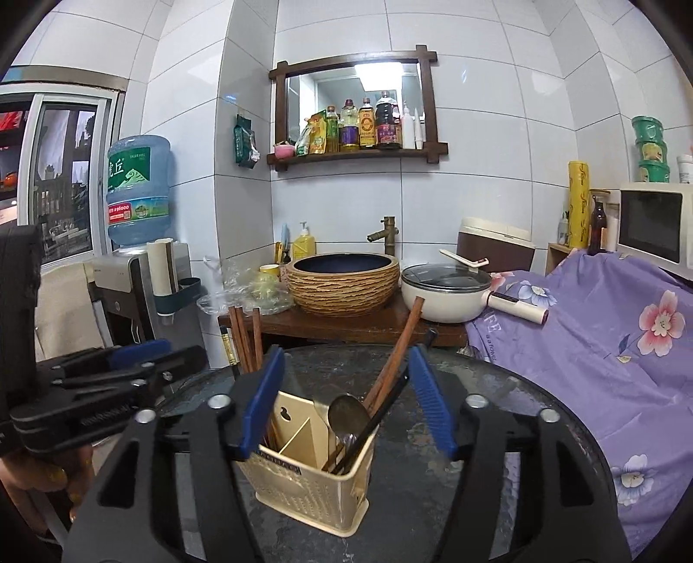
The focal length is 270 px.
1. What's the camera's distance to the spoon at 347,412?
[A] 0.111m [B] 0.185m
[B] 0.185m
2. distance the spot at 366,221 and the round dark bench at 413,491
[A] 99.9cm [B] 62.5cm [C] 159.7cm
[A] 99.9cm
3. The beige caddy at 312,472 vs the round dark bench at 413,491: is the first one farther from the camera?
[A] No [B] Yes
[A] No
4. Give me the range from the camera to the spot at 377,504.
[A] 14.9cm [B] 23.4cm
[B] 23.4cm
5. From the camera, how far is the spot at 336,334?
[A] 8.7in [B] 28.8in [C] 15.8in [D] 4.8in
[B] 28.8in
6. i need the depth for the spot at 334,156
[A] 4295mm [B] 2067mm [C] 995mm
[C] 995mm
